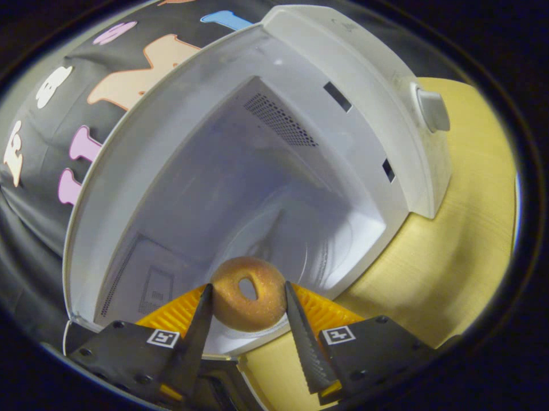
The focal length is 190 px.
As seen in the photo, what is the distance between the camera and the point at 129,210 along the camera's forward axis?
66 mm

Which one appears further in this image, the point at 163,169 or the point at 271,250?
the point at 271,250

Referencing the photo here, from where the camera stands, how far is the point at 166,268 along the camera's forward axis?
24.3 centimetres

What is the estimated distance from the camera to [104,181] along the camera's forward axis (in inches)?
2.17

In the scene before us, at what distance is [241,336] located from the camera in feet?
0.53

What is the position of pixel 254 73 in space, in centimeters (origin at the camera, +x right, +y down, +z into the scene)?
(-0.7, -7.6, 6.9)

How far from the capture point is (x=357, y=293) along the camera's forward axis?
172 millimetres

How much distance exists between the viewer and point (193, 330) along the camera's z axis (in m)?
0.07

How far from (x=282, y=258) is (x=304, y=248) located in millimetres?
32

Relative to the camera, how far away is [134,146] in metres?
0.06

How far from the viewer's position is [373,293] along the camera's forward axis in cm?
15.8

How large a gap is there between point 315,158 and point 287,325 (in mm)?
191

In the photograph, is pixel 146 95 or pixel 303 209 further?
pixel 303 209

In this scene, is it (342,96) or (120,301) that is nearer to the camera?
(342,96)

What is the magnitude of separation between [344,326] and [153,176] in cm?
12.2

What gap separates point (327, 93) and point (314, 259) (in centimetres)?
17.3

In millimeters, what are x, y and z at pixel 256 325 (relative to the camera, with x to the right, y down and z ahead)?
(-9, 96, 103)
